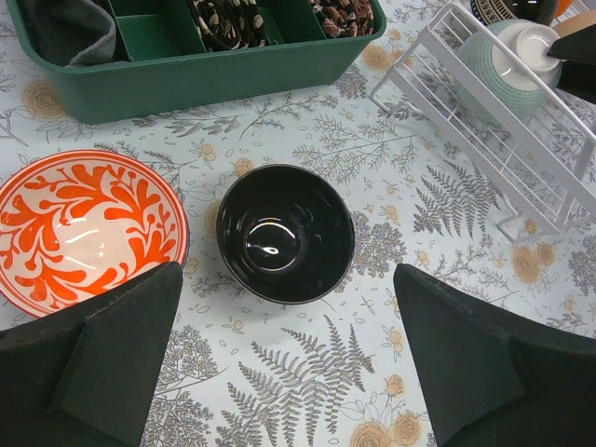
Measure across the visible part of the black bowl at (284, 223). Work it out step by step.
Physical size ≈ 11.1 cm
Edges: (221, 202), (348, 266)
Size in pixels = √((348 − 221)² + (266 − 202)²) = 142 px
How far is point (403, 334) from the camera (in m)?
0.36
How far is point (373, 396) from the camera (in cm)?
33.2
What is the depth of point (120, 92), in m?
0.28
